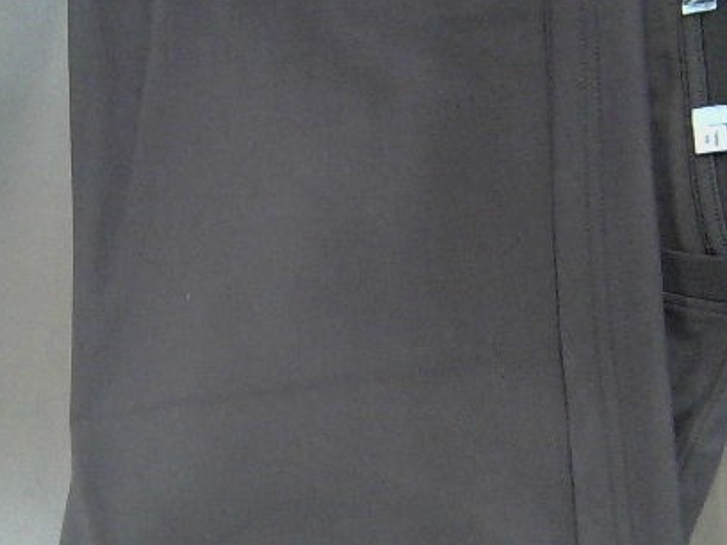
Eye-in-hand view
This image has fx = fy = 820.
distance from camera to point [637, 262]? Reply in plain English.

Point [637, 262] is at a depth of 12.8 inches.

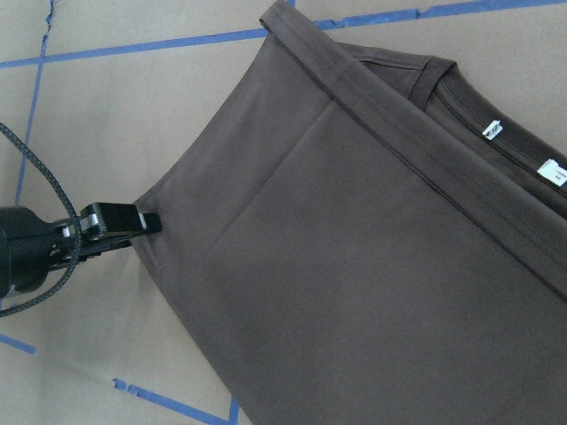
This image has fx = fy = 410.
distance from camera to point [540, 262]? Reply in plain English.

Point [540, 262] is at a depth of 11.7 inches.

